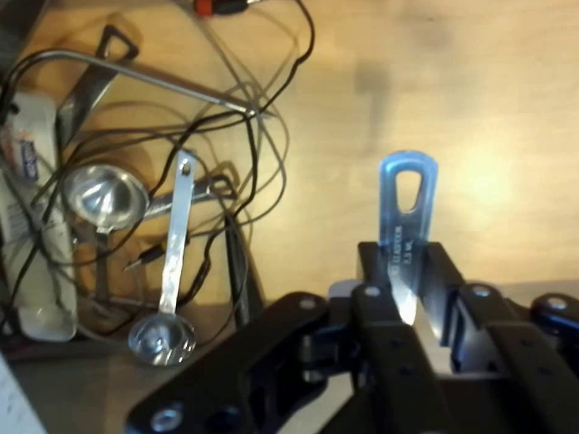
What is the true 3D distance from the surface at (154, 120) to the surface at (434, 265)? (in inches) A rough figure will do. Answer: 7
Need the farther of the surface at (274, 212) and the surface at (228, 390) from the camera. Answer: surface at (274, 212)
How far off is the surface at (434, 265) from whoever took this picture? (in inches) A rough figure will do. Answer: 6
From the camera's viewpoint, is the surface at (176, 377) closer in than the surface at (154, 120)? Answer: yep
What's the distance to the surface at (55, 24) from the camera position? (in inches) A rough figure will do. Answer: 9
